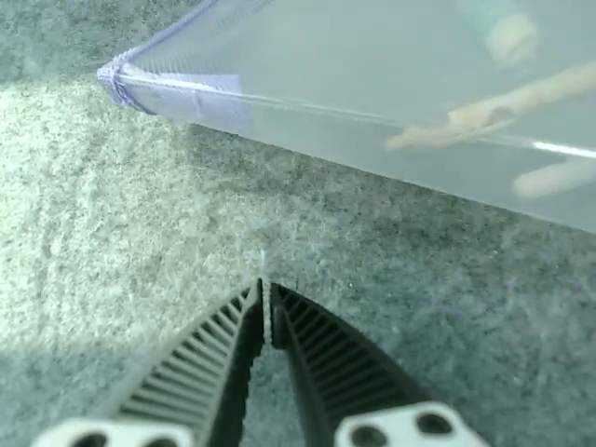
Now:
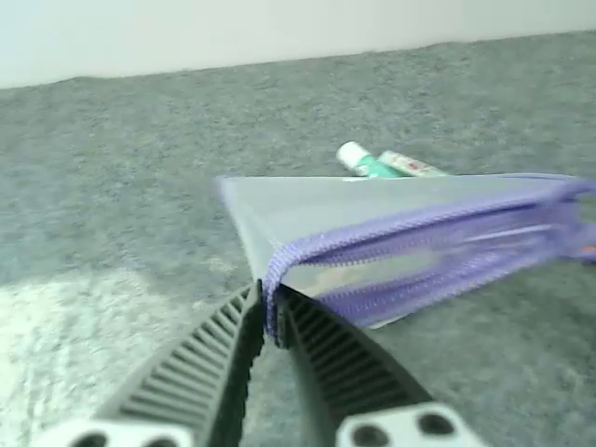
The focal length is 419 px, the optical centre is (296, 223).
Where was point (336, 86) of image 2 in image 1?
out of view
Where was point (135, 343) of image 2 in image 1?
[183, 177]
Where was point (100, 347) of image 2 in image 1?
[137, 177]
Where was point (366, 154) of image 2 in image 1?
out of view
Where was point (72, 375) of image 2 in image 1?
[102, 208]
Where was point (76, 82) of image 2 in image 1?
out of view
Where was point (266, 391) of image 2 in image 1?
[357, 266]
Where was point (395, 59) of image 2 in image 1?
out of view
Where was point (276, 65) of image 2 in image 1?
out of view
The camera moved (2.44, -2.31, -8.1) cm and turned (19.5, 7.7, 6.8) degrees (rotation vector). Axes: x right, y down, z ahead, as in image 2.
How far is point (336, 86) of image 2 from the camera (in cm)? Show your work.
Match in image 1: out of view, so can't triangulate
Estimated depth ≈ 44.2 cm
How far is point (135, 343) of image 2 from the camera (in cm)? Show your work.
Match in image 1: (183, 177)
Lens distortion: small
Without the rotation = (183, 177) rotated by (-19.5, -7.7, -6.8) degrees = (119, 341)
Parallax in x = 119 - 135 = -16 px
Pixels from centre = 119 - 296 = -177 px
Depth = (focal length · move right - pixels from centre · move ahead) / parallax = (419 · 2.44 - (-177) · (-8.1)) / (-16) = (1022.36 - 1433.7) / (-16) = -411.34 / (-16) = 25.7 cm
